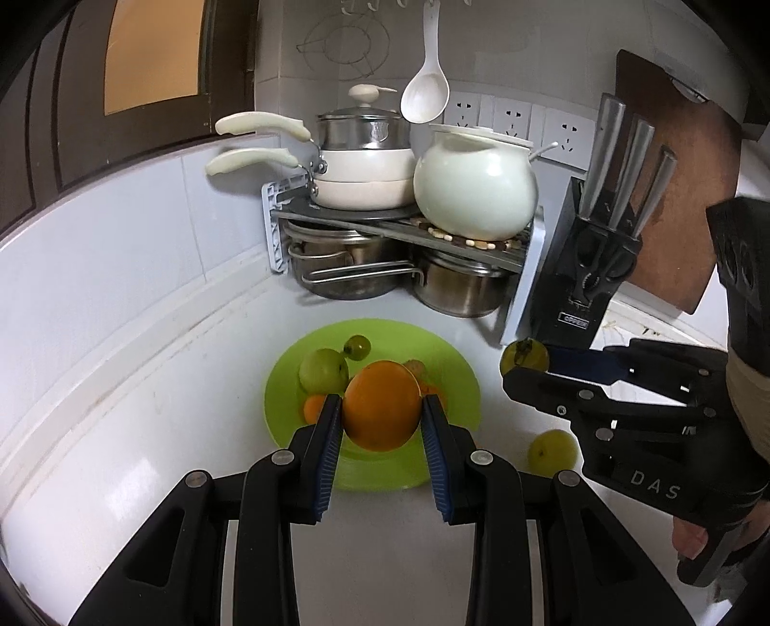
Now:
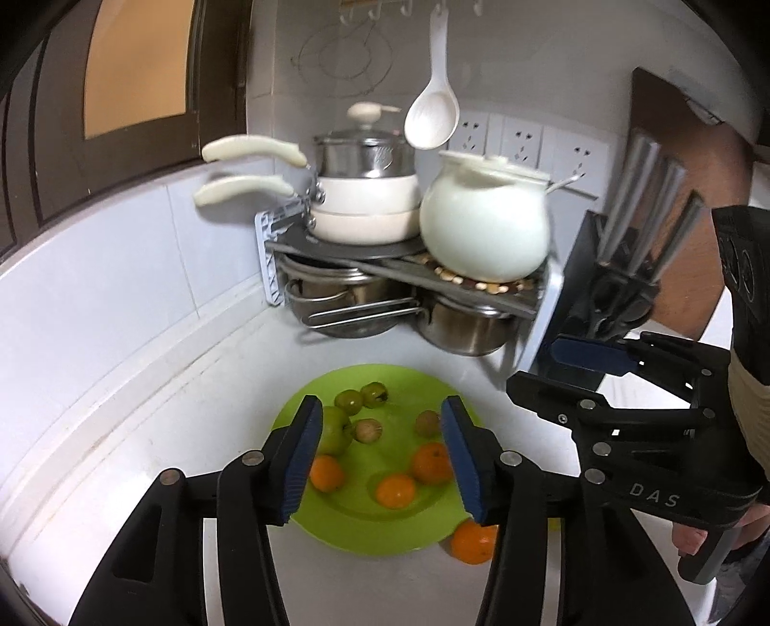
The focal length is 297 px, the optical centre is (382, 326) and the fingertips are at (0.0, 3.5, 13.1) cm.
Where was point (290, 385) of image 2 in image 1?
[291, 339]
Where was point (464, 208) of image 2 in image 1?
[453, 171]
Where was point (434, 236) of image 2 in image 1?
[426, 197]
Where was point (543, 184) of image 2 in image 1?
[526, 149]
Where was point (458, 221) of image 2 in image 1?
[448, 182]
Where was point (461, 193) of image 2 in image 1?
[450, 157]
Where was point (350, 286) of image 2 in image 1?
[349, 247]
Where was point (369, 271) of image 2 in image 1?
[366, 231]
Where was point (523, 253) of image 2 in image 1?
[509, 211]
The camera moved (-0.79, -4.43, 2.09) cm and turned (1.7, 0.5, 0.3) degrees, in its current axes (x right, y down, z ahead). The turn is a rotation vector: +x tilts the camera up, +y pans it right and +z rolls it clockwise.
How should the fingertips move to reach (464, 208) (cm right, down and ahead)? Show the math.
Same point in image 1: (453, 171)
Lens distortion: too large to triangulate
Depth by eye ≈ 26.0 cm
Right of the camera ≈ 7.9 cm
Down from the camera ≈ -11.3 cm
From the fingertips = (right, down, depth) - fingertips = (7.9, -11.3, 26.0) - (0.0, 3.5, 13.1) = (7.9, -14.8, 12.9) cm
Between the fingers? no
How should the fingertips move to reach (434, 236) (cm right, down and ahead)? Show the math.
Same point in image 1: (426, 197)
Lens distortion: too large to triangulate
Depth by eye ≈ 29.8 cm
Right of the camera ≈ 5.5 cm
Down from the camera ≈ -9.5 cm
From the fingertips = (right, down, depth) - fingertips = (5.5, -9.5, 29.8) - (0.0, 3.5, 13.1) = (5.5, -13.0, 16.7) cm
Between the fingers? no
